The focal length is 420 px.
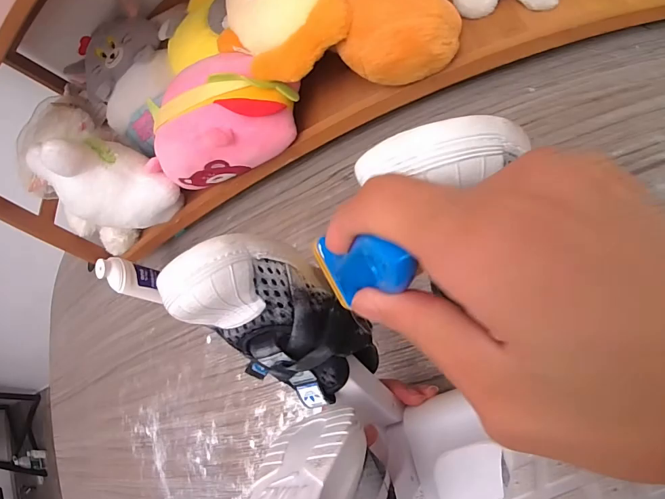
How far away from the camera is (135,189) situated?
1.501 feet

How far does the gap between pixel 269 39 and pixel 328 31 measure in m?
0.072

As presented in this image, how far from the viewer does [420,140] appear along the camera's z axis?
14.5cm

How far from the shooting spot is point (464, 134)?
14.2cm

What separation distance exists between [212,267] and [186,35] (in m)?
0.441

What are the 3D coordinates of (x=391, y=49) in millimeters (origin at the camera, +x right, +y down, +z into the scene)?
(42, -173, 328)

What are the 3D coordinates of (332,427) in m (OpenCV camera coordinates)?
(-0.003, 0.100, 0.221)

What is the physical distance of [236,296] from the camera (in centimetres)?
20.0

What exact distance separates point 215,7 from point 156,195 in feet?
0.827

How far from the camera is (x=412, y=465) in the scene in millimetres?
267

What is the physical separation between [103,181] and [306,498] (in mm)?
430

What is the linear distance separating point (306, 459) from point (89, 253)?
521mm

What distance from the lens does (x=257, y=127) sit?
404 mm

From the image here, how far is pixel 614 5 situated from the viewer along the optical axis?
302 millimetres

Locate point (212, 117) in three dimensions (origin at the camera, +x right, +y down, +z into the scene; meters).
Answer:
(-0.123, -0.130, 0.389)

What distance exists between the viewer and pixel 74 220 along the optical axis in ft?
1.799

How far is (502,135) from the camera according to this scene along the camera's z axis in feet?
0.484
